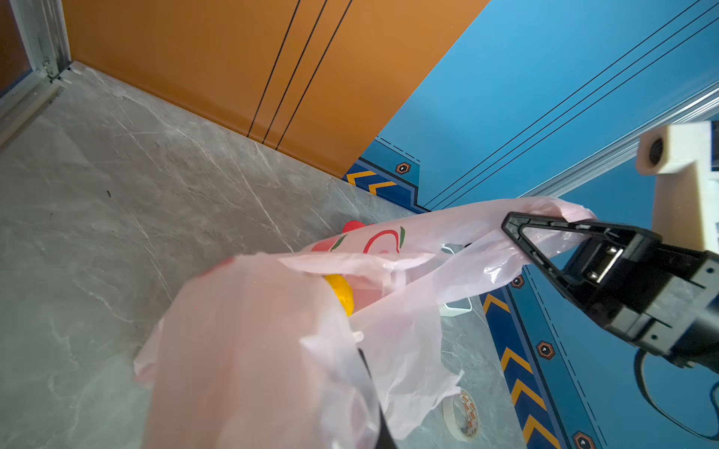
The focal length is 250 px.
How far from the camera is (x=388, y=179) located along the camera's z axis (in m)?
0.774

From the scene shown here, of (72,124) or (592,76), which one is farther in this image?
(592,76)

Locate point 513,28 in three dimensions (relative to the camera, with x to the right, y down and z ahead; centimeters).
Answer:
(30.7, -33.8, 47.4)

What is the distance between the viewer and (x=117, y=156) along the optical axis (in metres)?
0.422

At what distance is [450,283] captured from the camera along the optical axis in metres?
0.220

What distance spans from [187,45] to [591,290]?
65.6 centimetres

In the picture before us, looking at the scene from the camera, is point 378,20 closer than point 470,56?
Yes

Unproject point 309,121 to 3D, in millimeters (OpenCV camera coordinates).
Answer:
(-99, -222, 604)

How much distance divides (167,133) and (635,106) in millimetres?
1060

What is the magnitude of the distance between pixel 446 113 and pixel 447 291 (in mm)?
513

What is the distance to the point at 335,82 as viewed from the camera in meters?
0.537

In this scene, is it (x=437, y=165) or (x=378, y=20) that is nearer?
(x=378, y=20)

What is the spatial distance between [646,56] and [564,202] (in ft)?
1.994

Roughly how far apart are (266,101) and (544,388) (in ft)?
3.350

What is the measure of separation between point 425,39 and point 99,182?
602mm

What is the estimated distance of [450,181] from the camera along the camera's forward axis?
31.62 inches

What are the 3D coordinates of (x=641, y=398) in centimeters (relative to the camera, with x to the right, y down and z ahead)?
(66.1, 37.9, 57.4)

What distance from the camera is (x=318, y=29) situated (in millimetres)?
459

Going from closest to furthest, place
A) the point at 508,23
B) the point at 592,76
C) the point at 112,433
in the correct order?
the point at 112,433, the point at 508,23, the point at 592,76

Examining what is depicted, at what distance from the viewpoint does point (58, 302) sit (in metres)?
0.308

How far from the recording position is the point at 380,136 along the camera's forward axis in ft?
2.140

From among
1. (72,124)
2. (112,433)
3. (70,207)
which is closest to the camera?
(112,433)

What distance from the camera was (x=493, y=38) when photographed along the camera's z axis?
1.595 feet
